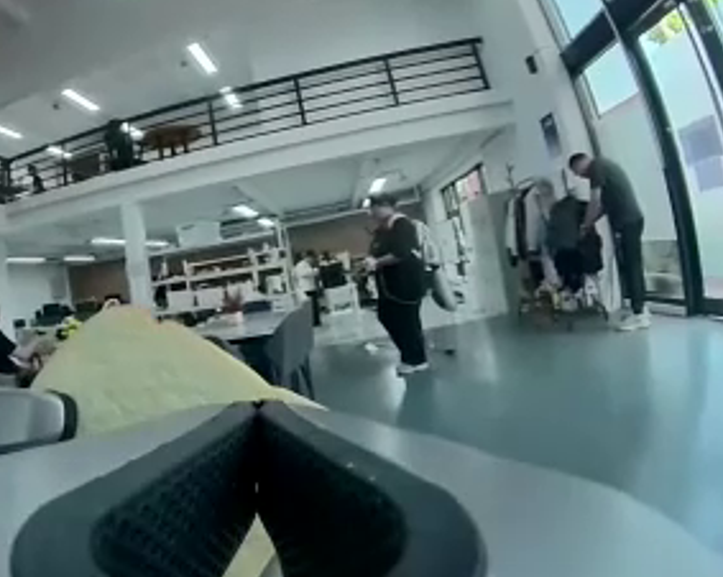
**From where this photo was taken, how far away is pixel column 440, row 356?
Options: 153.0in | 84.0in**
153.0in

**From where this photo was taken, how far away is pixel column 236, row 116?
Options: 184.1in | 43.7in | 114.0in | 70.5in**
184.1in

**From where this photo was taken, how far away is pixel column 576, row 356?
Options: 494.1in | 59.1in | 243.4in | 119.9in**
119.9in

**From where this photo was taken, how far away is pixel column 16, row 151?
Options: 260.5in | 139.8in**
260.5in

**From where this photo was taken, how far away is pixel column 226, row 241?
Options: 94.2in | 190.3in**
190.3in

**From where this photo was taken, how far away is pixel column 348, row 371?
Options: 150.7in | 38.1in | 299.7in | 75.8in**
150.7in

